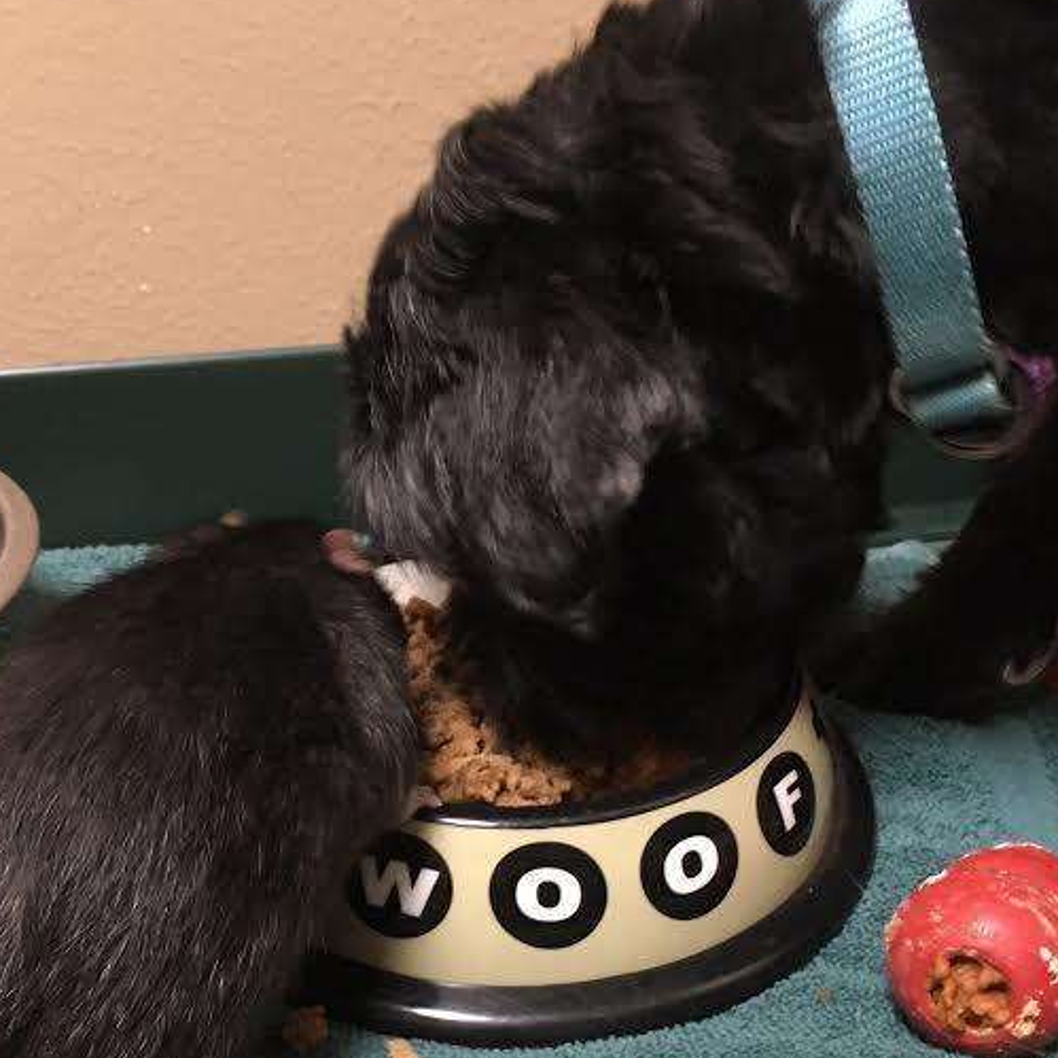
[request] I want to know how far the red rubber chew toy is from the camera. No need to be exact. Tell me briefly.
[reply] That's 575 mm.
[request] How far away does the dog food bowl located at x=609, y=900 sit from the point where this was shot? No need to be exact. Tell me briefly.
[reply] The depth is 593 mm.
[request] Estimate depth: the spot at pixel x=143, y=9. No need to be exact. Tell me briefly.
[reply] Approximately 790 mm.
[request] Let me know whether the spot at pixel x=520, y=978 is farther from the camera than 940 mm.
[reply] no
